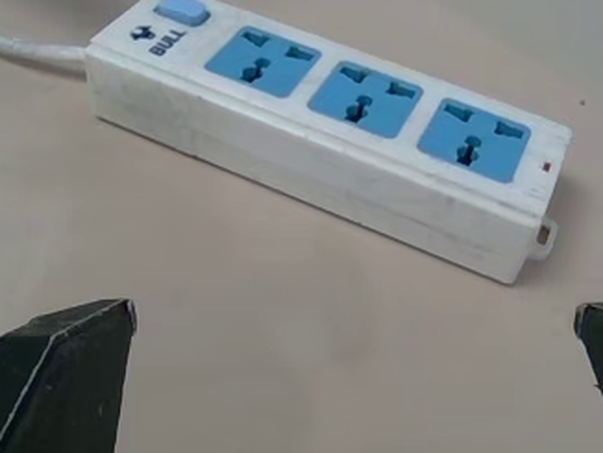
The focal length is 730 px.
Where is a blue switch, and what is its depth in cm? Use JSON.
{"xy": [184, 8], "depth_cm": 29.2}
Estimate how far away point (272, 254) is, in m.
0.264
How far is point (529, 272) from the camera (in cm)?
27.3
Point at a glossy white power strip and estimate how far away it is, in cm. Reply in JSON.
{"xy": [154, 89], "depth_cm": 27.4}
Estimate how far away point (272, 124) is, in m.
0.263
